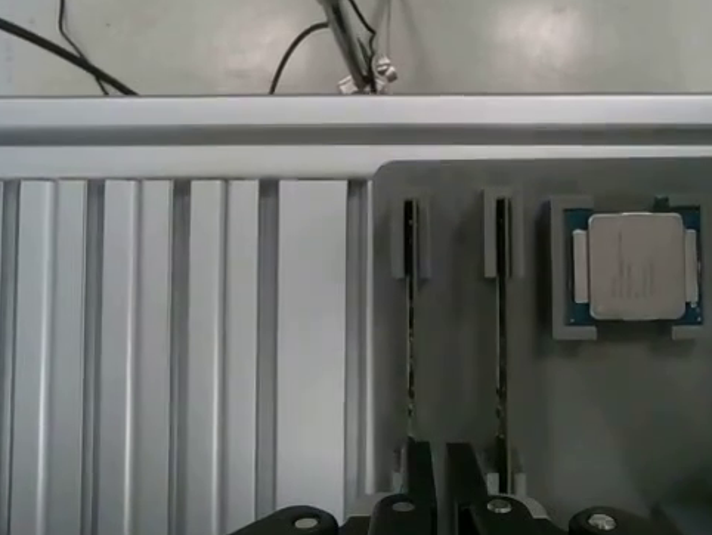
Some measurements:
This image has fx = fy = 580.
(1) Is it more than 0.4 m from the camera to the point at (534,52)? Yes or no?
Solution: yes
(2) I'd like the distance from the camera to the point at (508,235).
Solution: ~0.22 m
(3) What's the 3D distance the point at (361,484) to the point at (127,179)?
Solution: ~0.17 m
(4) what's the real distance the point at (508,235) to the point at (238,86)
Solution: ~1.02 m
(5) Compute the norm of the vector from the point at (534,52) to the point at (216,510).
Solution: ~1.05 m
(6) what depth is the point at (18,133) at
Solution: ~0.27 m
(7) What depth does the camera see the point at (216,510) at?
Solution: ~0.27 m
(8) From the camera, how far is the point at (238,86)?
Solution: ~1.13 m
